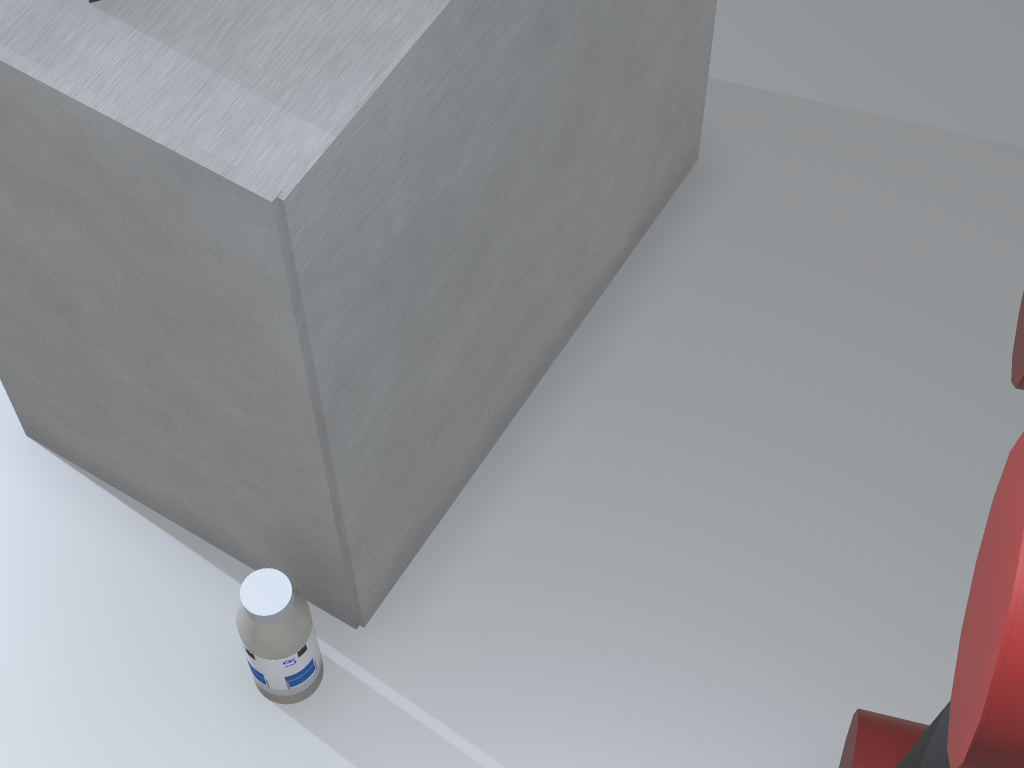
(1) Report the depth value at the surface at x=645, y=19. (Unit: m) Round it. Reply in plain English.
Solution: The surface at x=645, y=19 sits 1.17 metres from the camera.
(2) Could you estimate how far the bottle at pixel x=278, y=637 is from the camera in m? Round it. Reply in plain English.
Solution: The depth of the bottle at pixel x=278, y=637 is 1.14 metres.
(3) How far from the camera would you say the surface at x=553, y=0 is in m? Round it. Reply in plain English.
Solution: Seen from the camera, the surface at x=553, y=0 lies at a depth of 1.02 metres.
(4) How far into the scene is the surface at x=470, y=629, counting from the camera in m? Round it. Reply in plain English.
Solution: Seen from the camera, the surface at x=470, y=629 lies at a depth of 1.24 metres.
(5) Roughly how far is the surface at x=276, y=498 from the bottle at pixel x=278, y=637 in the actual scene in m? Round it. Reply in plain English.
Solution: Going straight from the surface at x=276, y=498 to the bottle at pixel x=278, y=637 covers 0.08 metres.
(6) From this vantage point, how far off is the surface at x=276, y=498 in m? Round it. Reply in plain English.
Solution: The z-distance from the camera to the surface at x=276, y=498 is 1.13 metres.
